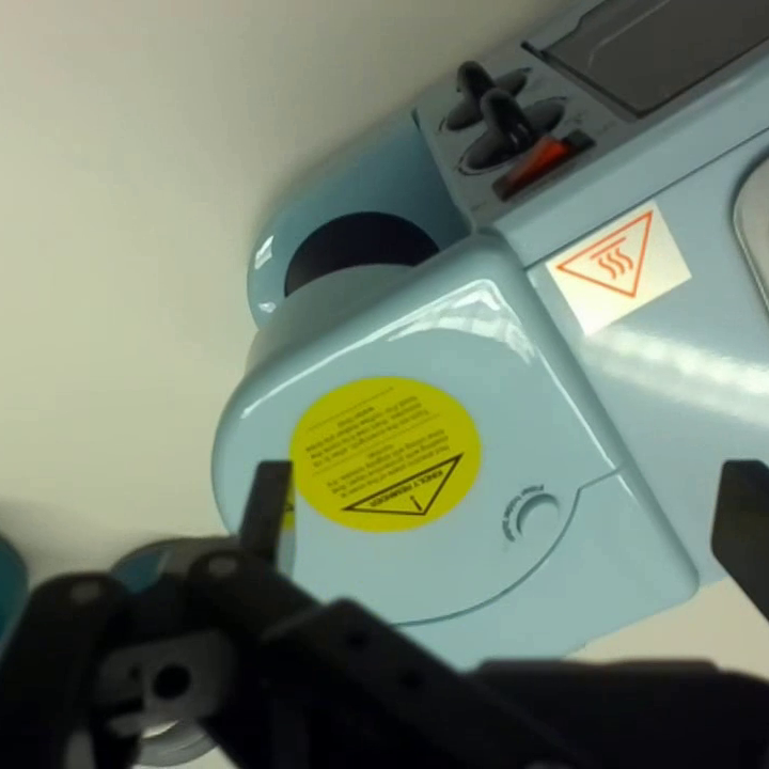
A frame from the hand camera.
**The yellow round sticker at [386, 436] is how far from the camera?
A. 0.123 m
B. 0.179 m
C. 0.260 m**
C. 0.260 m

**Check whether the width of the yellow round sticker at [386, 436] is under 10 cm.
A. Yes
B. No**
A. Yes

